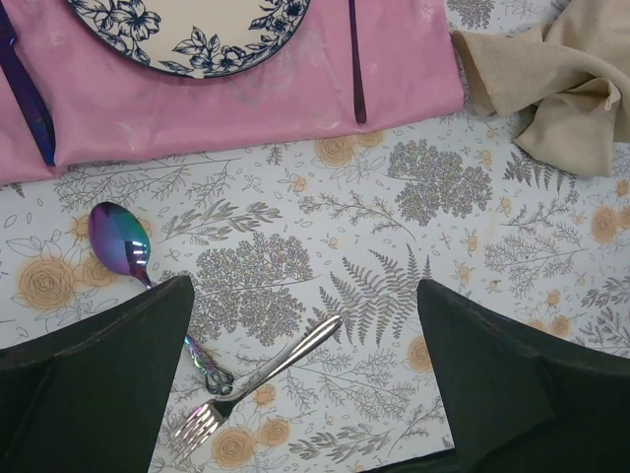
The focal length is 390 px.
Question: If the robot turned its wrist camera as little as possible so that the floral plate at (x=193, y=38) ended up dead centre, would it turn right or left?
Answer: Left.

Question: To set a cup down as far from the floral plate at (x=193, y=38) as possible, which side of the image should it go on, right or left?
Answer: Right.

